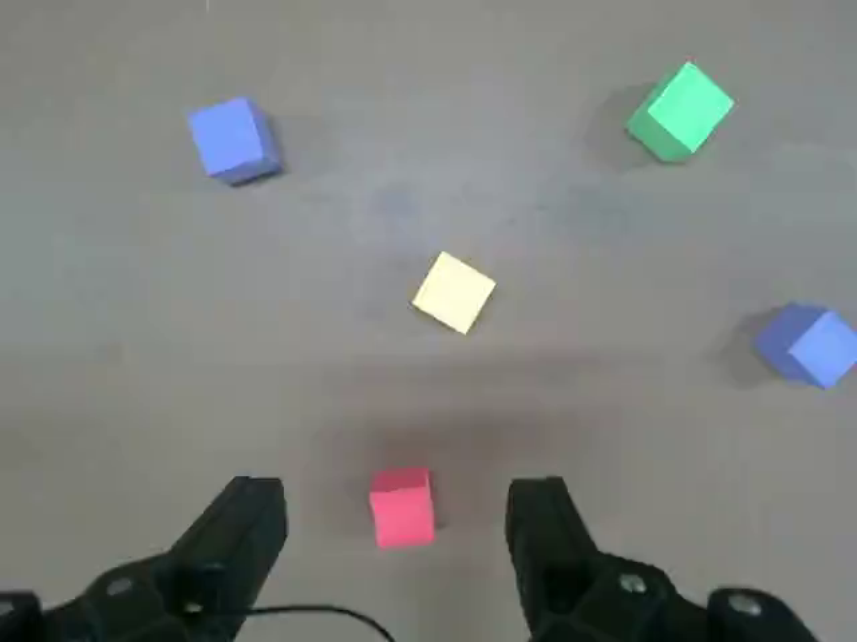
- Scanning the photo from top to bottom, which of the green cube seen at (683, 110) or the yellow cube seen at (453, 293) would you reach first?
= the green cube
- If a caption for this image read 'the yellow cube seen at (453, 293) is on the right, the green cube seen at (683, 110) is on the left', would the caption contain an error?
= yes
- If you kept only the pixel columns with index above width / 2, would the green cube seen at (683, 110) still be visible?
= yes
